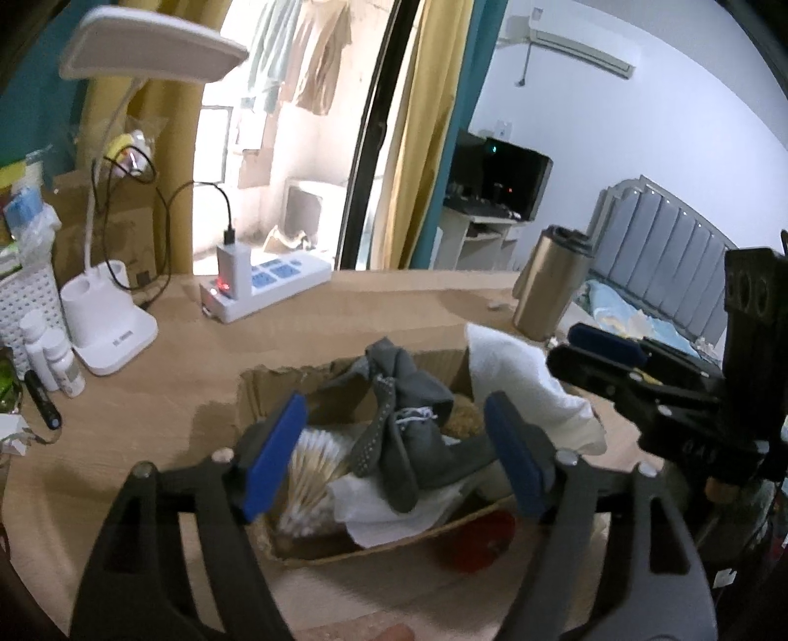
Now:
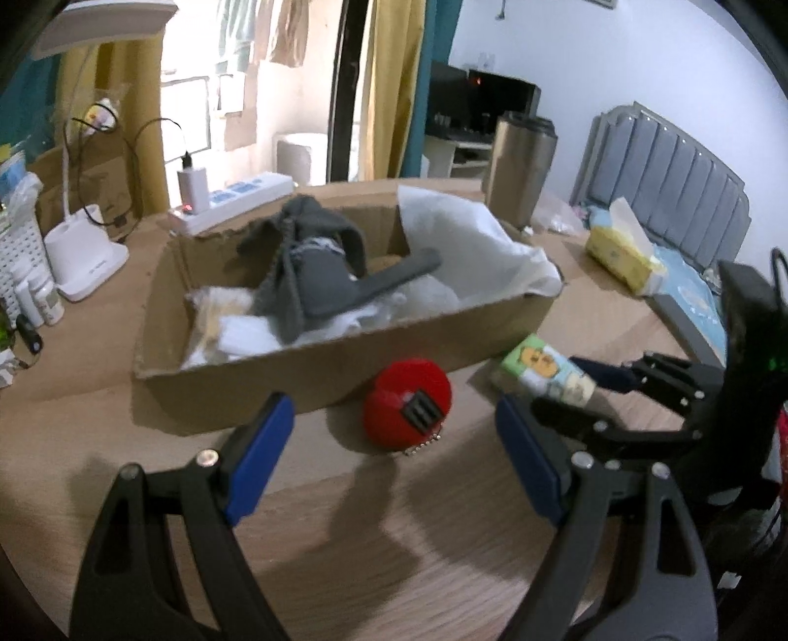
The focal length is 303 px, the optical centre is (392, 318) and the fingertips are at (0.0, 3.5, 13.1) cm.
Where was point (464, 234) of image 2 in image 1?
[525, 384]
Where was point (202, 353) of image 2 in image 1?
[302, 513]
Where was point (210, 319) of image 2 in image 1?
[302, 470]
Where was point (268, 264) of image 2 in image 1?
[351, 409]
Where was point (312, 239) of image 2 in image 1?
[416, 409]
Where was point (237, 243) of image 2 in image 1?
[318, 384]
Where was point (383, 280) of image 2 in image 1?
[480, 455]
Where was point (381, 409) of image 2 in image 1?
[468, 551]
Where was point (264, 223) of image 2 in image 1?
[354, 373]
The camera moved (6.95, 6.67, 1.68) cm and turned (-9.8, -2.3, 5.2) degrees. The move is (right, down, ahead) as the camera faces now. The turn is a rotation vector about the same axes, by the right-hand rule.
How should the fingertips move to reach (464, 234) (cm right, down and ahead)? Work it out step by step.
Match in image 1: (525, 384)
Lens distortion: too large to triangulate
Depth by eye: about 21.0 cm
Right of the camera: about 5.3 cm
Down from the camera: about -6.1 cm
From the fingertips = (right, down, depth) - fingertips = (5.3, -6.1, 21.0) - (0.0, 3.5, 13.1) = (5.3, -9.6, 7.9) cm
Between the fingers? no
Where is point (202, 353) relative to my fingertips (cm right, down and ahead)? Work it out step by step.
Match in image 1: (302, 513)
Lens distortion: too large to triangulate
Depth by eye: about 14.1 cm
Right of the camera: about -10.4 cm
Down from the camera: about 1.9 cm
From the fingertips = (right, down, depth) - fingertips = (-10.4, 1.9, 14.1) - (0.0, 3.5, 13.1) = (-10.4, -1.6, 1.0) cm
Between the fingers? no
